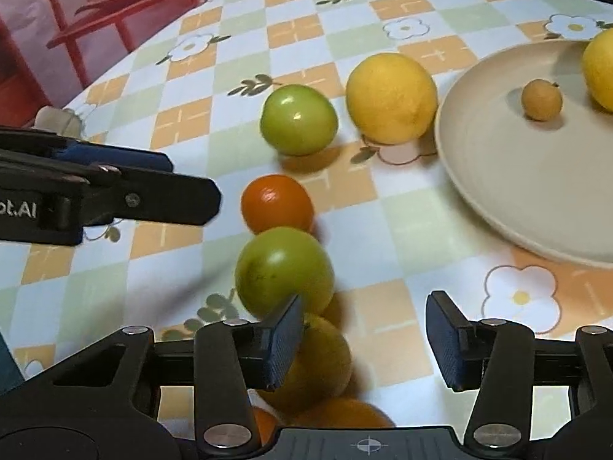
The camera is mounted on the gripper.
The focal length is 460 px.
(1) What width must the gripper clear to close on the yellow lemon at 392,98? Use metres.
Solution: 0.055 m
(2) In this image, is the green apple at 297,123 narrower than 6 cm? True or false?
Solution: True
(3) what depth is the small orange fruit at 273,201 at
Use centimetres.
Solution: 23.4 cm
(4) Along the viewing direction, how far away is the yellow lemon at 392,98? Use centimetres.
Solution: 25.6 cm
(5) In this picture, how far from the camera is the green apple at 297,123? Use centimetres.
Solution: 27.5 cm
